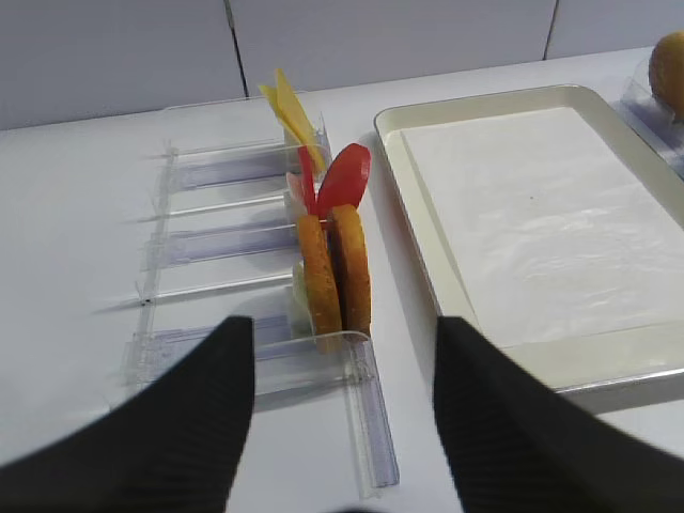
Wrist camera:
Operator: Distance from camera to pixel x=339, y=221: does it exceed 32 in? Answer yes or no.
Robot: No
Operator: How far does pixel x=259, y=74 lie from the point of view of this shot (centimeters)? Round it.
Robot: 69 cm
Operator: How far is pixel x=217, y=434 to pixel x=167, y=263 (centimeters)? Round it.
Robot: 42 cm
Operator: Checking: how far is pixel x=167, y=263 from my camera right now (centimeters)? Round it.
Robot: 48 cm
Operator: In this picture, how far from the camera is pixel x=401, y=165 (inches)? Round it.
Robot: 22 in
